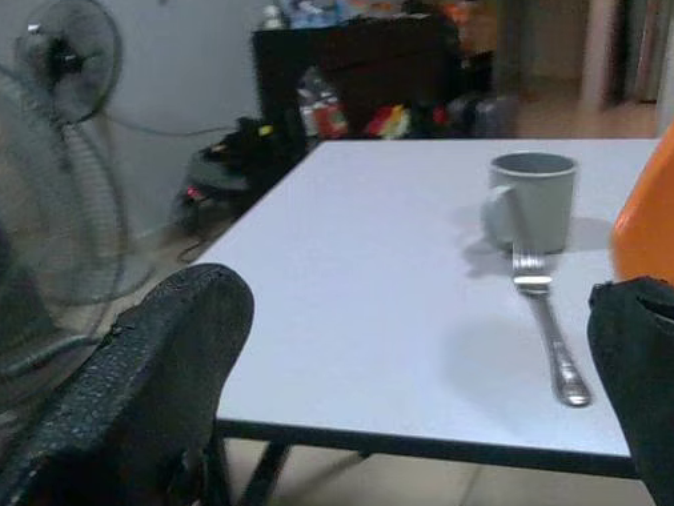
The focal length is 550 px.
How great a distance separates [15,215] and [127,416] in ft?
2.382

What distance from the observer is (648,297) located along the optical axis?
8.0 centimetres

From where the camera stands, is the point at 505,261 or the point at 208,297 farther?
the point at 505,261

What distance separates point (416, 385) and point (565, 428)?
0.095 meters

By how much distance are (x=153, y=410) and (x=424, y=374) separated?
0.315 meters

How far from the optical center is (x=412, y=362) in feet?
1.230

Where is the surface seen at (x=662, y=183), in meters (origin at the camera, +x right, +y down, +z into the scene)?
(0.125, -0.027, 0.200)

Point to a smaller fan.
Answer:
(69,55)

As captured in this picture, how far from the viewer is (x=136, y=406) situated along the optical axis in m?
0.063

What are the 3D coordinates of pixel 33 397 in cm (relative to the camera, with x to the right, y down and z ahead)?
(-41.8, 20.0, 77.7)

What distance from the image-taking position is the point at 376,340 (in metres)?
0.403

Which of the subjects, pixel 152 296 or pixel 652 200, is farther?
pixel 652 200

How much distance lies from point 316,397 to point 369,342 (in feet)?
0.217

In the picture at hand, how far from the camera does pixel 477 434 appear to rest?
31.1cm

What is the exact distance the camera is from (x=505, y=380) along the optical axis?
0.350 metres

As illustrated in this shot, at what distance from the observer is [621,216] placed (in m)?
0.205

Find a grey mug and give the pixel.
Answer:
(529, 200)

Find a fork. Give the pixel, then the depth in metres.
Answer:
(548, 330), 0.391 metres

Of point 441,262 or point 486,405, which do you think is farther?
point 441,262

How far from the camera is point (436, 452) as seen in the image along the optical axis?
1.011 feet
